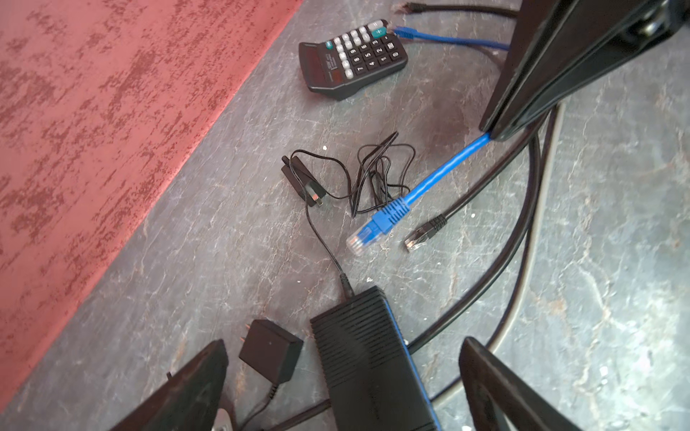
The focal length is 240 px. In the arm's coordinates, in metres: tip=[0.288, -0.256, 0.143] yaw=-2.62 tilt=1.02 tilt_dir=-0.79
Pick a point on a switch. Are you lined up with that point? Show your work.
Switch: pixel (369, 358)
Going straight down, the gripper lands at: (394, 355)
Error right in the picture ≈ -0.020 m
Error up in the picture ≈ -0.002 m
Picture right, in the arm's axes = (cos(yaw), sin(yaw)) = (cos(-2.62), sin(-2.62)) = (-0.867, -0.498)
Picture up, in the arm's axes = (-sin(yaw), cos(yaw)) = (0.498, -0.867)
Move = error right × picture right + error up × picture up = -0.020 × (-0.867, -0.498) + (-0.002) × (0.498, -0.867) = (0.016, 0.012) m
New position = tip + move = (0.288, -0.256) + (0.016, 0.012) = (0.304, -0.244) m
Distance to move = √(0.016² + 0.012²) = 0.02000 m
Lined up (within 0.02 m)? 0.02000 ≥ 0.02, so no
